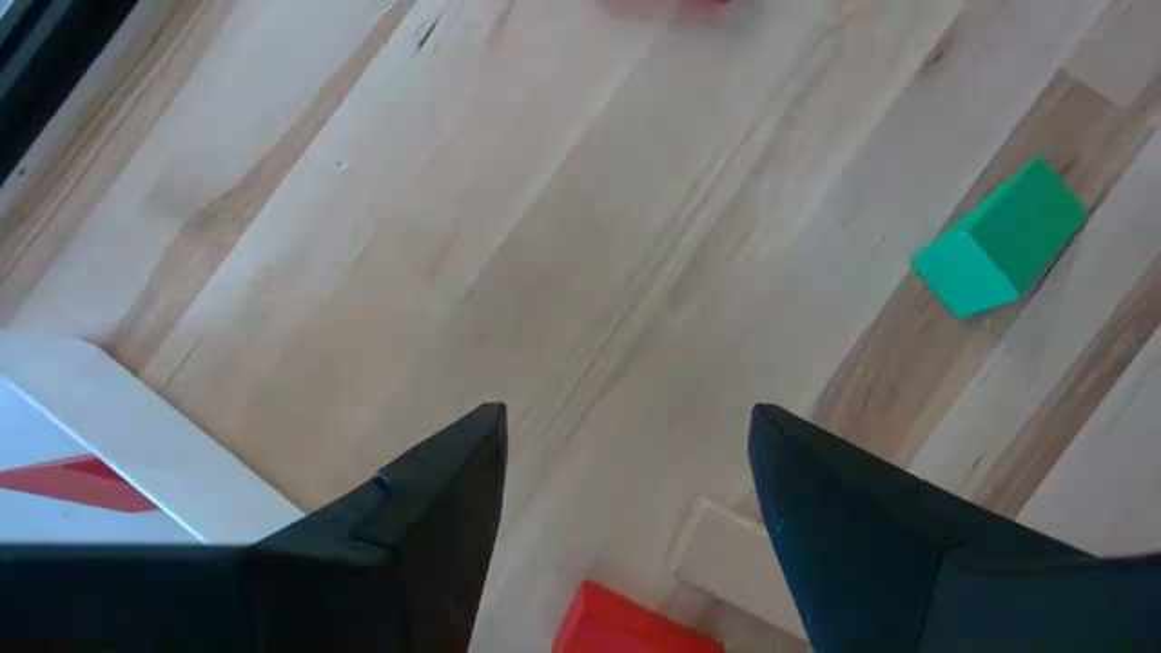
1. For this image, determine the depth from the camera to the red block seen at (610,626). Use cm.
20.8 centimetres, roughly.
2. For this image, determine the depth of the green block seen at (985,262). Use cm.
20.5 centimetres, roughly.
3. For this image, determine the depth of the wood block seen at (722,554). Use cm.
22.7 centimetres, roughly.
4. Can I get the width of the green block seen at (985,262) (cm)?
Something like 3.3 centimetres.
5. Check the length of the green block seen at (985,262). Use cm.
close to 6.4 centimetres
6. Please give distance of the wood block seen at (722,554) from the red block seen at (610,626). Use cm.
Around 5.2 centimetres, point to point.
